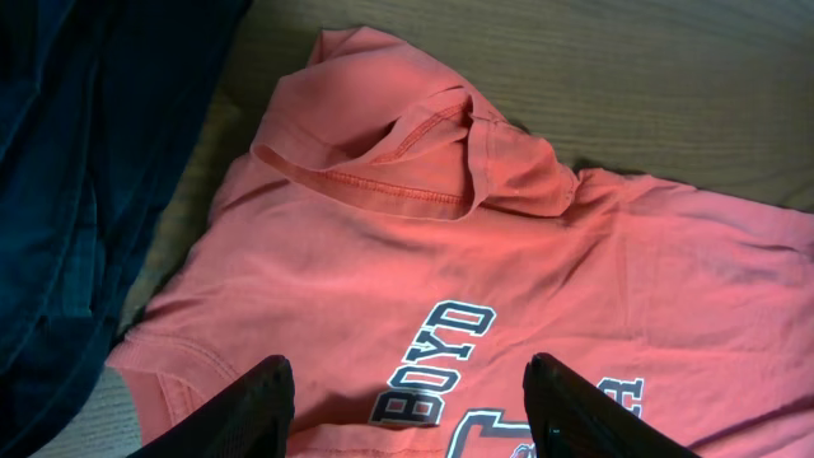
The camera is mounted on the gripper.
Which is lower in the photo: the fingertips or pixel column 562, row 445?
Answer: pixel column 562, row 445
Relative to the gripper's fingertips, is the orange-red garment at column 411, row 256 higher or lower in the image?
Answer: higher
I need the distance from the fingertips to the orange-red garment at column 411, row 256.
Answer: approx. 15.6 cm
